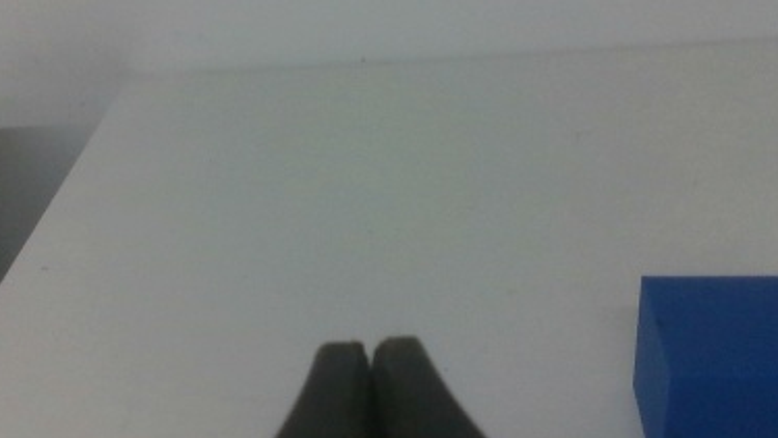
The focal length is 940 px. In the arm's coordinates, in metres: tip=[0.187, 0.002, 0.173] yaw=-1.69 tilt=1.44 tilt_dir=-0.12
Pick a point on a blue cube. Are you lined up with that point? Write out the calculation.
Blue cube: at (735, 385)
Going straight down, the gripper lands: below the picture
Gap right in the picture ≈ 0.105 m
Gap up in the picture ≈ 0.125 m
Picture right, in the arm's axes = (cos(yaw), sin(yaw)) = (cos(-1.69), sin(-1.69)) = (-0.119, -0.993)
Picture up, in the arm's axes = (-sin(yaw), cos(yaw)) = (0.993, -0.119)
Move = gap right * picture right + gap up * picture up = 0.105 * (-0.119, -0.993) + 0.125 * (0.993, -0.119) = (0.112, -0.119) m
Target = tip + move = (0.187, 0.002) + (0.112, -0.119) = (0.299, -0.117) m
Distance to move = sqrt(0.112^2 + (-0.119)^2) = 0.163 m
Lined up (within 0.02 m)? 0.163 >= 0.02, so no
